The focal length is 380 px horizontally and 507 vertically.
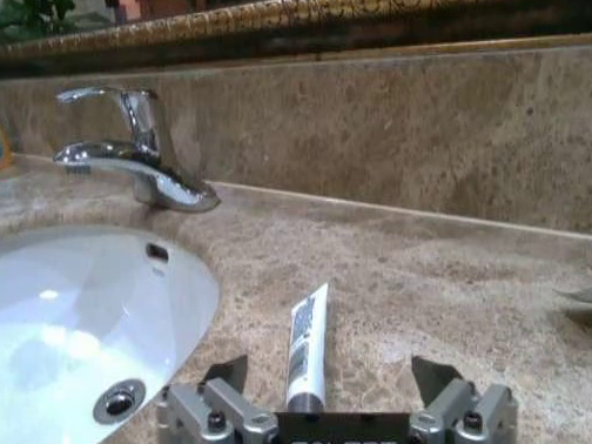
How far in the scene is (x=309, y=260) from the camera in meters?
0.368

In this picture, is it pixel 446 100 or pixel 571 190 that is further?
pixel 446 100

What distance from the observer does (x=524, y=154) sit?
34.3cm

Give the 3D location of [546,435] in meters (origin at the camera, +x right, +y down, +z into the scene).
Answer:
(0.130, 0.083, 0.187)

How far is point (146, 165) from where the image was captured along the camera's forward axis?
0.487m

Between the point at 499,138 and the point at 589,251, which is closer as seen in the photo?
the point at 589,251

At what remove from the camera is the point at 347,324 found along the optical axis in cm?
28.2

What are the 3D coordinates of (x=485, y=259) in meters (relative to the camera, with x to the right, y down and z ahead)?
(0.166, 0.024, 0.325)

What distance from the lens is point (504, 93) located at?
343 millimetres

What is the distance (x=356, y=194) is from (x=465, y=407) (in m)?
0.324

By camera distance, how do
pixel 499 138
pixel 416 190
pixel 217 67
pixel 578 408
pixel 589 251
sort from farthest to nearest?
pixel 217 67 → pixel 416 190 → pixel 499 138 → pixel 589 251 → pixel 578 408

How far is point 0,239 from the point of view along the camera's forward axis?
1.839 feet

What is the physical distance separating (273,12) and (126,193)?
1.105 ft

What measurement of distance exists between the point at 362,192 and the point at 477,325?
0.209 meters

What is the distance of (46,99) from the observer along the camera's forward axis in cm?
81.5

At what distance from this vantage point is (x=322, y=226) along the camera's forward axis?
1.378 ft

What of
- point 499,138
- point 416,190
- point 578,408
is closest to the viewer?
point 578,408

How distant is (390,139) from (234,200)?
0.719 feet

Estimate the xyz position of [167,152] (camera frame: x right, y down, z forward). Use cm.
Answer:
(-16.5, -6.7, 50.1)

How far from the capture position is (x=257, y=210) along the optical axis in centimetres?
48.0

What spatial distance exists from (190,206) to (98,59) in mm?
342

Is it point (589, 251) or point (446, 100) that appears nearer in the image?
point (589, 251)

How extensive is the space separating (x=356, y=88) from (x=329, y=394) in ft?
0.895
